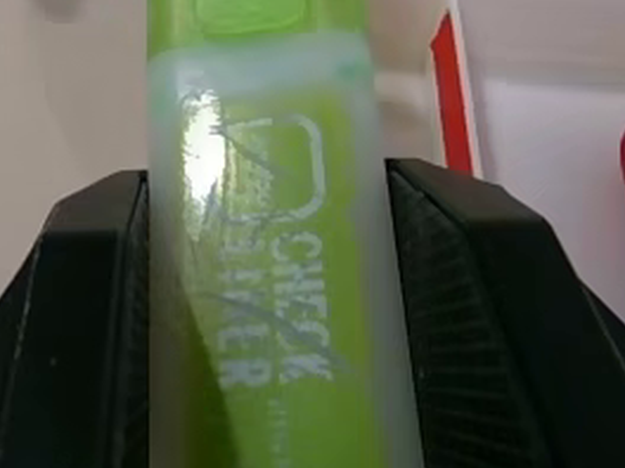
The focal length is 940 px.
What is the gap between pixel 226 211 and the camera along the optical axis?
8.8 cm

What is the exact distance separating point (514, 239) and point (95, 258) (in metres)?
0.03

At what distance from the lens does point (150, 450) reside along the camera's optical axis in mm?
82

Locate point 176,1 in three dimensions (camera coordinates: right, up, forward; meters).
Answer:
(-0.015, 0.026, 0.100)

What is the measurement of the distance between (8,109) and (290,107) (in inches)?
2.65

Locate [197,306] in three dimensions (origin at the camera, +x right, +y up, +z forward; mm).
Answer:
(-11, -6, 85)

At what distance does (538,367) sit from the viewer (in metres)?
0.07

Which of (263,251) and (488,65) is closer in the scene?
(263,251)

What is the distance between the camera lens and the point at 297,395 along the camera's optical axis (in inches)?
3.20

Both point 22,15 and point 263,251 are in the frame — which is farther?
point 22,15

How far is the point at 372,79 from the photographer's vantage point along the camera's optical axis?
0.10 metres

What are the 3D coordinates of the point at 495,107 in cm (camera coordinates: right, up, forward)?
(3.1, 2.2, 16.4)

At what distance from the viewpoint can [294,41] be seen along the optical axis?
9.7 centimetres

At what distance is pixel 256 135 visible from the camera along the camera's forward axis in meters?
0.09

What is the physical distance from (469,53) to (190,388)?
4.04 inches

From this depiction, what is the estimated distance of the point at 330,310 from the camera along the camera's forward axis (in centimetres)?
8.5

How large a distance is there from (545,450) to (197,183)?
1.65 inches

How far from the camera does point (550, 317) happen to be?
7.1cm

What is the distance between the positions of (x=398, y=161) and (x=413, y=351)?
0.84 inches

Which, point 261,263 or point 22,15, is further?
point 22,15
